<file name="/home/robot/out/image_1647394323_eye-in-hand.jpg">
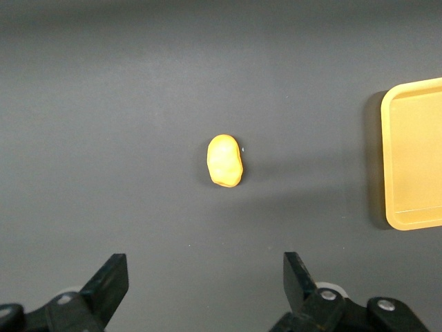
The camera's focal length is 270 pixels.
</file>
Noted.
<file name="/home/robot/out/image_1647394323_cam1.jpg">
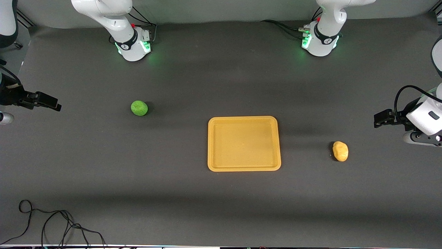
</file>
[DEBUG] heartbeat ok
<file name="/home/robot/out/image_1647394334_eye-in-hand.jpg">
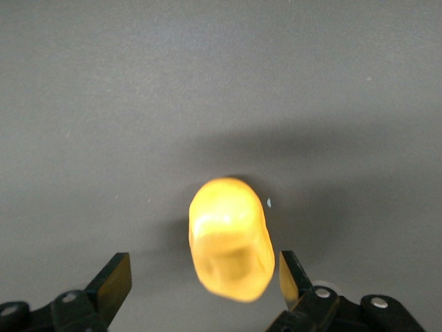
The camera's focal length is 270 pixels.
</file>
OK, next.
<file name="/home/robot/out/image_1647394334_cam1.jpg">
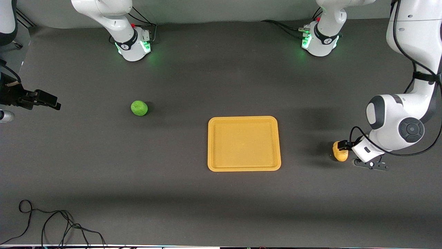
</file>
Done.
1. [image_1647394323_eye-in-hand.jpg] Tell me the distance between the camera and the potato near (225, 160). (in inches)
17.5 in
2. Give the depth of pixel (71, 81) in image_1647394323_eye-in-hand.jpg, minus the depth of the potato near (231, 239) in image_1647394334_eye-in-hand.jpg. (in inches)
12.2 in
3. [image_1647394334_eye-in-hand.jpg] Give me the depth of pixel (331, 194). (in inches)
8.5 in
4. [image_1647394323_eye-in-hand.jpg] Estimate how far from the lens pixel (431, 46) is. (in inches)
17.8 in
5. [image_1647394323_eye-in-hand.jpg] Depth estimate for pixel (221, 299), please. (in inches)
21.8 in
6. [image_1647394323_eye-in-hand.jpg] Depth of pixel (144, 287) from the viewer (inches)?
21.8 in
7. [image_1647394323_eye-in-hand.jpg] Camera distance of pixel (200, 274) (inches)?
21.4 in
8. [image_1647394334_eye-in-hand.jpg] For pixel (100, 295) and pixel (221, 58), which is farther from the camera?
pixel (221, 58)
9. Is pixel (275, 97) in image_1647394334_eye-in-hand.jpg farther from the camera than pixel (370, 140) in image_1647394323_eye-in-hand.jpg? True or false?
false
